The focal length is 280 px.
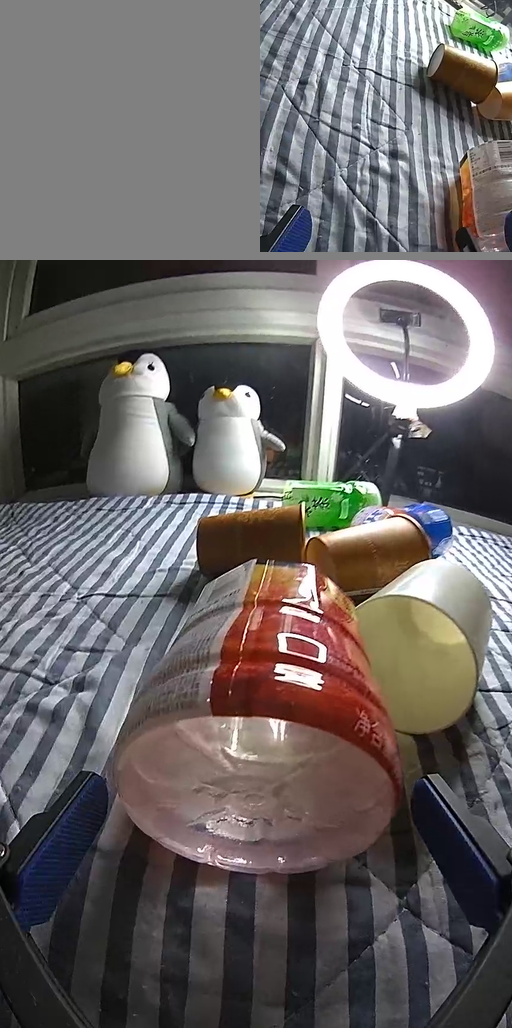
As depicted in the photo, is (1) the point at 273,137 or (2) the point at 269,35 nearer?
(1) the point at 273,137

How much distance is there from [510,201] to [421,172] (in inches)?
4.03

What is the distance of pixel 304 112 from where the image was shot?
0.869ft

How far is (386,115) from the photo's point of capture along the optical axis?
1.036 ft

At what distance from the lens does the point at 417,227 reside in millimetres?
252

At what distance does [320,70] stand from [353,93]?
0.153 feet

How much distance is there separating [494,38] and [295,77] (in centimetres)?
42.6

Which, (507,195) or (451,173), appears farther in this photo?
(451,173)

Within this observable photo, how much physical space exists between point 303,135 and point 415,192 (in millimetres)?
125

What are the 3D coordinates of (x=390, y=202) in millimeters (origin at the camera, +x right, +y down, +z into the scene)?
(4, 72, 255)

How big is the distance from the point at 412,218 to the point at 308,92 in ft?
0.543

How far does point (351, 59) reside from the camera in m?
0.343

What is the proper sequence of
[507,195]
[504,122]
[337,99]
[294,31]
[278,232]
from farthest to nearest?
1. [504,122]
2. [294,31]
3. [337,99]
4. [507,195]
5. [278,232]

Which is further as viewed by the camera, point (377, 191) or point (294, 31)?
point (294, 31)

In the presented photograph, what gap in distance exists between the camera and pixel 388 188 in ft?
0.862

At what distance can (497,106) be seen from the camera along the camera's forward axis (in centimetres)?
38.5

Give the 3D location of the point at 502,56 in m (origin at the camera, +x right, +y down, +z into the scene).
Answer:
(0.278, -0.169, 0.605)

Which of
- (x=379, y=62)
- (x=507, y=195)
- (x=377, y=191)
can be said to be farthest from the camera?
(x=379, y=62)

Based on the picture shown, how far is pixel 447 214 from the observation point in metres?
0.279

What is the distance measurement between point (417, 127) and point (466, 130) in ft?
0.289

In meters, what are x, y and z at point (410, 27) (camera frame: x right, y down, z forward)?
(0.041, -0.172, 0.460)

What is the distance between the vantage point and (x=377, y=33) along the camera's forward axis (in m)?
0.401

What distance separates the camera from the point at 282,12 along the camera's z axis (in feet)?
1.074
